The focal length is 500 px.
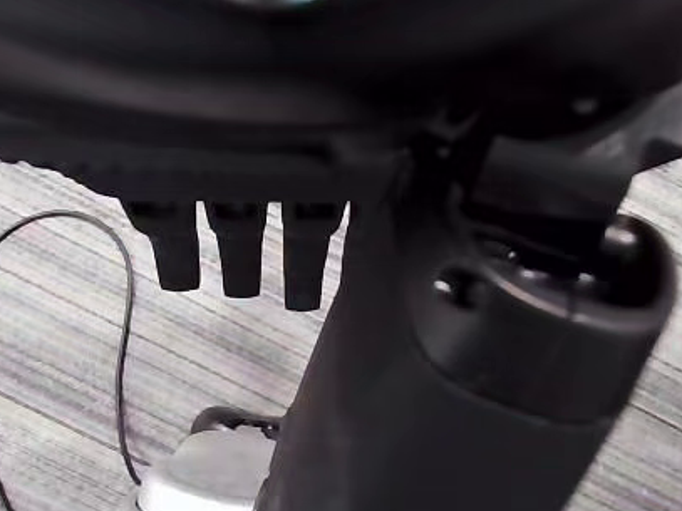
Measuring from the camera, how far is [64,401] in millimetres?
538

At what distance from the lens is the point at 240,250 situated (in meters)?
0.14

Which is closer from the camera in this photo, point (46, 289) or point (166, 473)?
point (166, 473)

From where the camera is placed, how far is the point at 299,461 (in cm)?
9.3

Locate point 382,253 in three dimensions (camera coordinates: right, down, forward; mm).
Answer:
(6, 0, 70)

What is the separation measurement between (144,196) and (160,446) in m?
0.55

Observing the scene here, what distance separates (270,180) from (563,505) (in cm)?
6.0

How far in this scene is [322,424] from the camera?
0.280 feet

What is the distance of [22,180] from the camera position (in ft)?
1.98

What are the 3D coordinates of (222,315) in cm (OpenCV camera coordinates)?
(-14.6, 7.6, 60.2)

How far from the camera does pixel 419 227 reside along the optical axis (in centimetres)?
6.5

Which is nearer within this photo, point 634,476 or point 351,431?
point 351,431

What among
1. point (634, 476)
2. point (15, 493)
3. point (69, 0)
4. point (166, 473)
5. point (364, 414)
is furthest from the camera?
point (634, 476)

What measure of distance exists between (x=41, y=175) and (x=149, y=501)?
0.53 meters

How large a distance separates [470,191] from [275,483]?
0.249 ft

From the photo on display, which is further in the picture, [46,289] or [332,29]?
[46,289]

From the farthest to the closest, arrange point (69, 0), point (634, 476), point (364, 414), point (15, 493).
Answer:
point (634, 476)
point (15, 493)
point (364, 414)
point (69, 0)

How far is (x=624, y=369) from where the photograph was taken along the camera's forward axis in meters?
0.06

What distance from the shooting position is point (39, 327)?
21.89 inches

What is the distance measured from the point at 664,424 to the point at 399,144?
2.517 feet

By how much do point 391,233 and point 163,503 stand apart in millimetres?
215

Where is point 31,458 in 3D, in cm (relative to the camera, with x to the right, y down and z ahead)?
(-34.5, 22.6, 51.3)

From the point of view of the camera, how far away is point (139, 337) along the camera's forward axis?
575 mm
